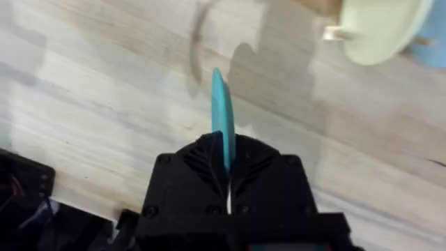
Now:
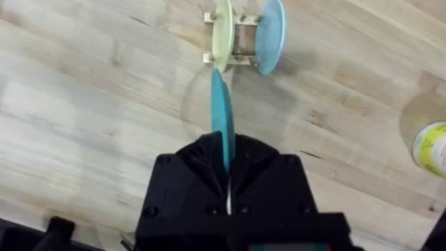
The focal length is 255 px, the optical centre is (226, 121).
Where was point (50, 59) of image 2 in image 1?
[113, 32]
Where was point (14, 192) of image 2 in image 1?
[83, 183]
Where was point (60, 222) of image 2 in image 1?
[130, 215]
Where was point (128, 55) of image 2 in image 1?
[214, 26]
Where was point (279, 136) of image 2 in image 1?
[407, 140]
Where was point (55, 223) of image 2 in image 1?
[125, 216]
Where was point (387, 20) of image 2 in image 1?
out of view
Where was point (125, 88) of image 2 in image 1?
[207, 72]
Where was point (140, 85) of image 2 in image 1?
[227, 68]
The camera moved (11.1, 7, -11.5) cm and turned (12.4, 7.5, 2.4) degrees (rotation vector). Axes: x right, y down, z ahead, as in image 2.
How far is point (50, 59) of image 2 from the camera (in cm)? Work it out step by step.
Same point in image 1: (113, 32)
Lens distortion: small
Corrected for the turn = (113, 32) rotated by (-12.4, -7.5, -2.4) degrees = (75, 92)
Shift in y = 92 - 59 = 33 px
Pixels from centre = 92 - 121 = -29 px
Depth = (focal length * move down - pixels from centre * move ahead) / shift = (255 * 7 - (-29) * (-11.5)) / 33 = (1785 - 333.5) / 33 = 1451.5 / 33 = 44.0 cm
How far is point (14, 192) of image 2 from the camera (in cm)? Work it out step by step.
Same point in image 1: (83, 183)
Lens distortion: small
Corrected for the turn = (83, 183) rotated by (-12.4, -7.5, -2.4) degrees = (24, 263)
Shift in y = 263 - 192 = 71 px
Pixels from centre = 263 - 121 = 142 px
Depth = (focal length * move down - pixels from centre * move ahead) / shift = (255 * 7 - 142 * (-11.5)) / 71 = (1785 - (-1633)) / 71 = 3418 / 71 = 48.1 cm
